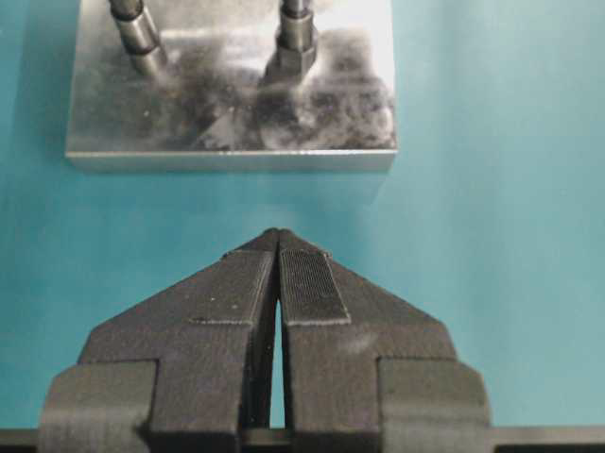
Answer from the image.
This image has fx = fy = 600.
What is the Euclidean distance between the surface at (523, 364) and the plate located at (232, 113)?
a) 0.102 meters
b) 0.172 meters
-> b
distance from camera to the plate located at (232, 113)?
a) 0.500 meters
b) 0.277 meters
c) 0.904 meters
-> b
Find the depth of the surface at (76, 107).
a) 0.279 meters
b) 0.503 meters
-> a
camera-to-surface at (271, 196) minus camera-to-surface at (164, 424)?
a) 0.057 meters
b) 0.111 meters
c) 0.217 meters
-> c
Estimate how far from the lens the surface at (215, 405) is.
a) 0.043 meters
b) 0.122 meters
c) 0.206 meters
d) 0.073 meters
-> d
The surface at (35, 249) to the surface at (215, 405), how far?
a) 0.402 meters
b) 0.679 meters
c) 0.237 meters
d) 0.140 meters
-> c
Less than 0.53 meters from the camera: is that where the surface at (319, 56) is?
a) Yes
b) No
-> a
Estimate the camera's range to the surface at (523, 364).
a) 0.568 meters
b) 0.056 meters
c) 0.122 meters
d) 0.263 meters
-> d
